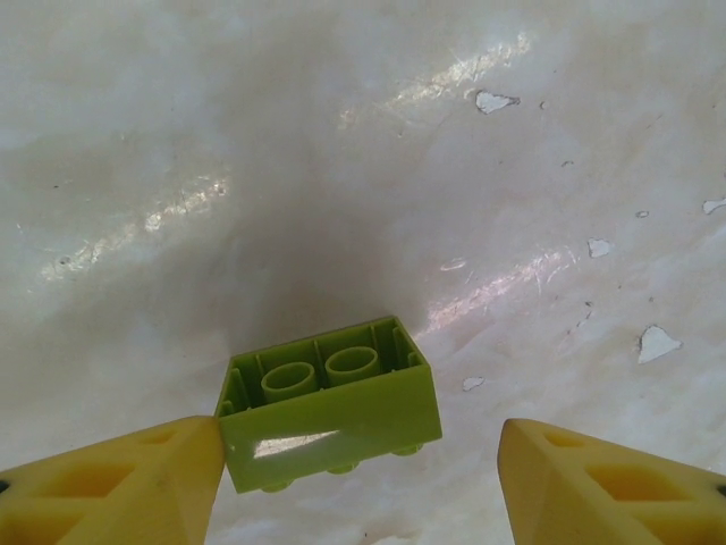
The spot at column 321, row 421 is 3.2 cm above the table.
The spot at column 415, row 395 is 3.3 cm above the table.
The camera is 11.5 cm above the table.
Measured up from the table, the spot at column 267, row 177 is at 0.0 cm.
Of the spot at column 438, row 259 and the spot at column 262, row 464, the spot at column 262, row 464 is higher.
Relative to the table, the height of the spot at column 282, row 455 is 3.2 cm.
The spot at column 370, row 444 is 3.3 cm above the table.
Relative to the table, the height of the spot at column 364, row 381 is 3.0 cm.
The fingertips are 3.6 cm off the table.
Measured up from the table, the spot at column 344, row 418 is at 3.2 cm.
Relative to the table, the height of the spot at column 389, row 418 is 3.3 cm.
